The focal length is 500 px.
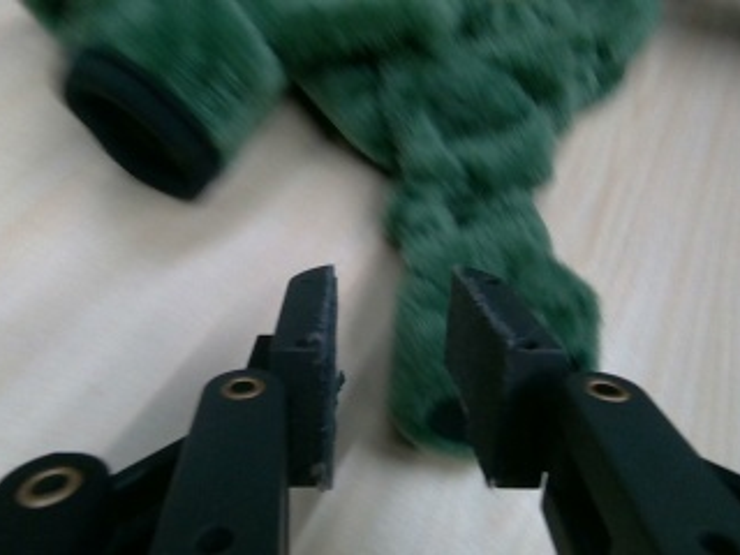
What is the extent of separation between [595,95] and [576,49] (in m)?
0.029

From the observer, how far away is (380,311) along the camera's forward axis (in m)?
0.154

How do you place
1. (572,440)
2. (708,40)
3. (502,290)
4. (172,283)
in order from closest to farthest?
(572,440), (502,290), (172,283), (708,40)

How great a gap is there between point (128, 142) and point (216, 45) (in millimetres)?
39

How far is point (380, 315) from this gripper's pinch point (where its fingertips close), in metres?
0.039

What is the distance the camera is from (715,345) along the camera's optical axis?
0.181 m

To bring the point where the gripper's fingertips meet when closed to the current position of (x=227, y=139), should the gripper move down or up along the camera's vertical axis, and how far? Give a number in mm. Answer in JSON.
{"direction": "up", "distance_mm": 46}

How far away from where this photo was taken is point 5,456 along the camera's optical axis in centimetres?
11.1

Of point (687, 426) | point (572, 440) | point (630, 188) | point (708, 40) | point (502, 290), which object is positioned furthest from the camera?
point (708, 40)

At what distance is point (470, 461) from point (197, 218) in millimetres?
107

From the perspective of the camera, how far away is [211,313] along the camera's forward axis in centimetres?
14.0

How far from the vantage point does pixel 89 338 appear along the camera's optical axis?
0.128 m

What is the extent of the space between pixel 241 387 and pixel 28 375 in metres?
0.083

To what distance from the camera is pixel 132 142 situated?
0.142m

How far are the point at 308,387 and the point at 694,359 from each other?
15.8 centimetres

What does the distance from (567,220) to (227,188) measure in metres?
0.125

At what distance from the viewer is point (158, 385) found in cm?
12.7

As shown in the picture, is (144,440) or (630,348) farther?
(630,348)

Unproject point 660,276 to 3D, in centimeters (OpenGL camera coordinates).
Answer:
(10.8, 0.0, -19.1)

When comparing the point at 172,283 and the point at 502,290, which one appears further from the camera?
the point at 172,283

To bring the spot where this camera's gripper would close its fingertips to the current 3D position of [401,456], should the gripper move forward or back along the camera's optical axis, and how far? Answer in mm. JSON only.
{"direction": "forward", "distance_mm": 21}

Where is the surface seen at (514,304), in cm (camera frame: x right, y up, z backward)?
(2.5, -0.5, -8.9)

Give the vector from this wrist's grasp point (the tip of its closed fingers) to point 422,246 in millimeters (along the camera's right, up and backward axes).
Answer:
(10, 16, -27)

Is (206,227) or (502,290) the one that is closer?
(502,290)

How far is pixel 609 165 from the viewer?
8.49 inches

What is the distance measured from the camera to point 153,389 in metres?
0.126

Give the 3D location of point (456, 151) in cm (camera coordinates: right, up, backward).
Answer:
(2.7, 4.0, -16.1)
